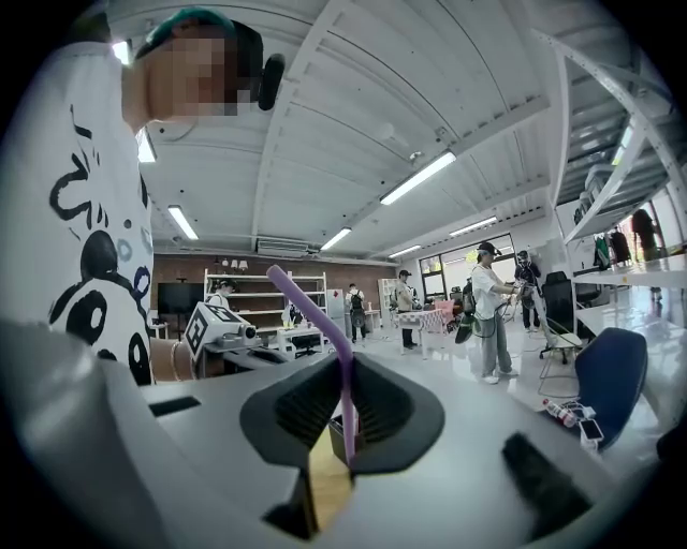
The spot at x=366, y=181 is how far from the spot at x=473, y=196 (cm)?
Approximately 242.3 cm
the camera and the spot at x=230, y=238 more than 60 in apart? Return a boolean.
True
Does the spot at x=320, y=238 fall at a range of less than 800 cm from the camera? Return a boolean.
True
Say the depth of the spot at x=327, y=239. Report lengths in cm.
Approximately 471.5 cm
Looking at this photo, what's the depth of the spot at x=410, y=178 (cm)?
Approximately 187.4 cm
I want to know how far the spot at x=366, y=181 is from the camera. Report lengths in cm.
Approximately 246.0 cm
